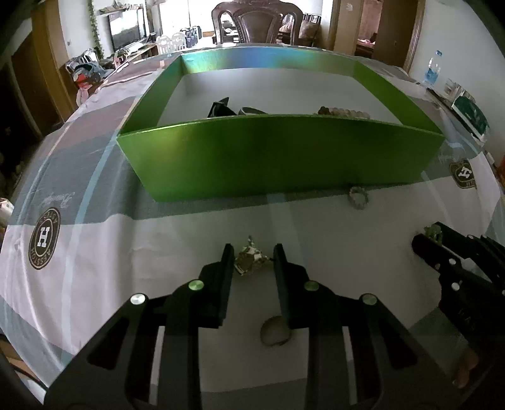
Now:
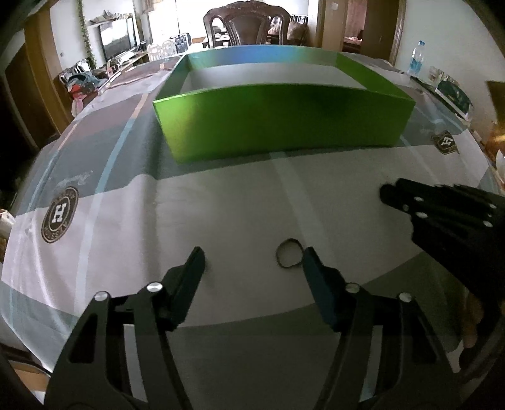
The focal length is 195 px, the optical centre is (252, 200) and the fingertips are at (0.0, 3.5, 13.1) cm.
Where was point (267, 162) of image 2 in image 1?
[262, 208]
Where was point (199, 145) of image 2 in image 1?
[179, 184]
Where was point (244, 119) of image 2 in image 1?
[238, 157]
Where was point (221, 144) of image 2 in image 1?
[206, 183]
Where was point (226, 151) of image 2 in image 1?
[212, 191]
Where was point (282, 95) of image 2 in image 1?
[283, 128]
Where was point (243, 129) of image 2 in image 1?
[236, 169]
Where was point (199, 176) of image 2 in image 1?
[179, 222]
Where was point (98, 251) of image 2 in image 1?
[79, 295]
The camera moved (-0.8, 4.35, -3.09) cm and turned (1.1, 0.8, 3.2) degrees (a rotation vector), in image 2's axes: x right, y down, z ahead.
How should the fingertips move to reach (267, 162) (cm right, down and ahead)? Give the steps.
Same point in image 1: (262, 208)
Lens distortion: small
With the camera's turn undone = (262, 208) rotated by (-1.1, -0.8, -3.2) degrees = (260, 211)
Disparity in y = 211 - 162 = 49 px
Pixels from centre = 211 - 200 = 11 px
Depth = (focal length · move down - pixels from centre · move ahead) / disparity = (195 · 4.35 - 11 · (-3.09)) / 49 = (848.25 - (-33.99)) / 49 = 882.24 / 49 = 18.0 cm
Right of the camera = (x - centre x) · depth / focal length = (267 - 252) · 18.0 / 195 = 1.4 cm
Down from the camera = (y - centre y) · depth / focal length = (162 - 200) · 18.0 / 195 = -3.5 cm
Offset = (right, down, depth) - fingertips = (1.4, -3.5, 18.0) - (0.0, 3.5, 13.1) = (1.4, -7.0, 4.9) cm
If I closed now, would that point be between the fingertips? no
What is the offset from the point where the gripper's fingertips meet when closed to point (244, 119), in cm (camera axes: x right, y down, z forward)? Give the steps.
Same point in image 1: (238, 157)
Lens distortion: too large to triangulate
Estimated depth ≈ 14.9 cm
Right of the camera ≈ -0.6 cm
Down from the camera ≈ -6.6 cm
Offset = (right, down, depth) - fingertips = (-0.6, -6.6, 14.9) - (0.0, 3.5, 13.1) = (-0.6, -10.1, 1.8) cm
If I closed now, would that point be between the fingertips? no
